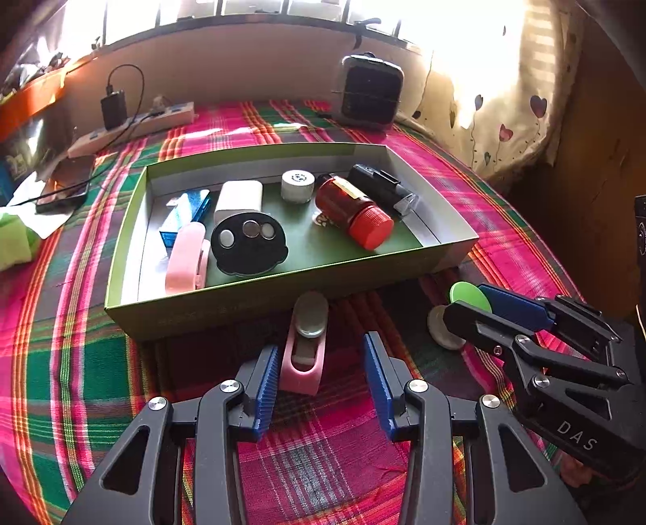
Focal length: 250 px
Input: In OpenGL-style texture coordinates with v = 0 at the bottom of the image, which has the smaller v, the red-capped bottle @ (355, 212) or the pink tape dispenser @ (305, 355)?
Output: the pink tape dispenser
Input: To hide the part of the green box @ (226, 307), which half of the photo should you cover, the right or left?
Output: left
